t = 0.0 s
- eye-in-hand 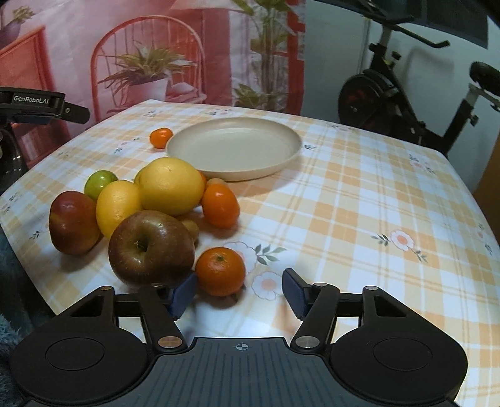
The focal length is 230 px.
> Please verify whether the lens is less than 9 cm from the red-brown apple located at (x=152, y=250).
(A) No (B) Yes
A
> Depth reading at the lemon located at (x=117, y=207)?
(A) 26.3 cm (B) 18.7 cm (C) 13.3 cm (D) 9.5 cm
B
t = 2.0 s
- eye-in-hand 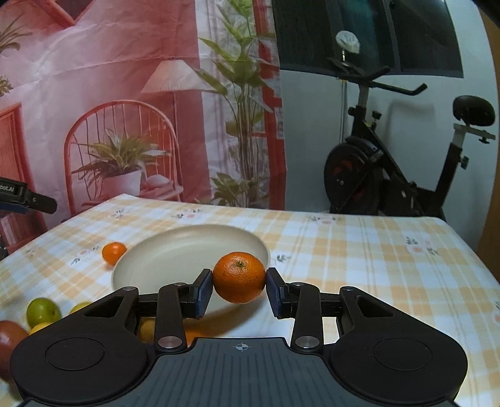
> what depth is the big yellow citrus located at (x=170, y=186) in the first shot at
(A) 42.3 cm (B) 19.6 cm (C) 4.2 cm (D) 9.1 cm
B
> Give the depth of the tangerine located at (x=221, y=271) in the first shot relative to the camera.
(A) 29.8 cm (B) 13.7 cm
B
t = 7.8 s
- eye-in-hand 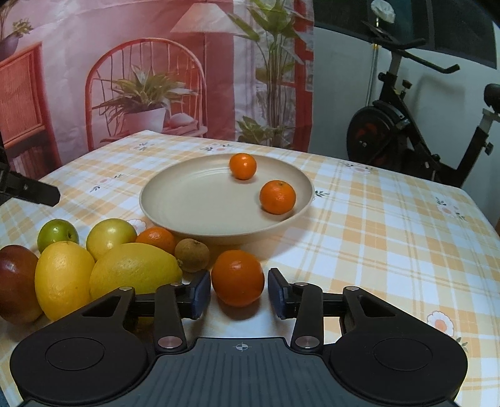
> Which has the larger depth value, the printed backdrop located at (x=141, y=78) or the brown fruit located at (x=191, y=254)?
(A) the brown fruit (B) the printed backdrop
B
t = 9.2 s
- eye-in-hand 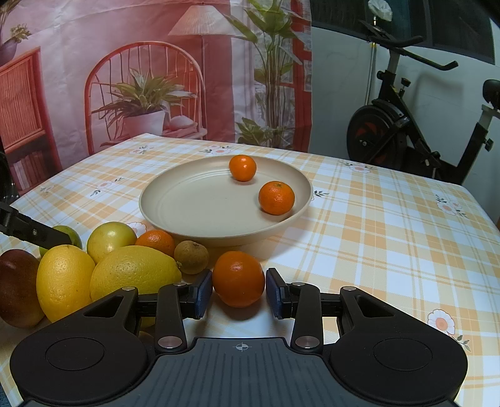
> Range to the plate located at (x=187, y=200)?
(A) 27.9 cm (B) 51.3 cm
A
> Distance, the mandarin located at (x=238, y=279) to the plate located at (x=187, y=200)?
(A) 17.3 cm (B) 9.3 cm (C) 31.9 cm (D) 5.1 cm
A
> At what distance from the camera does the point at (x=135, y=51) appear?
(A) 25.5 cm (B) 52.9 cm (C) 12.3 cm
B
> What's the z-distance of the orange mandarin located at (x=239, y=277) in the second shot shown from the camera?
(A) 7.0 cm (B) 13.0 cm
B
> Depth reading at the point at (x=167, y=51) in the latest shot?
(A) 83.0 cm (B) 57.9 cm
B
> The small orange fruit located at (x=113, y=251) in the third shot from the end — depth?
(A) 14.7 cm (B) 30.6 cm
B
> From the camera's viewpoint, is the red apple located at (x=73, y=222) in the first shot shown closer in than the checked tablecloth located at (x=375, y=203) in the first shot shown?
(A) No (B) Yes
B
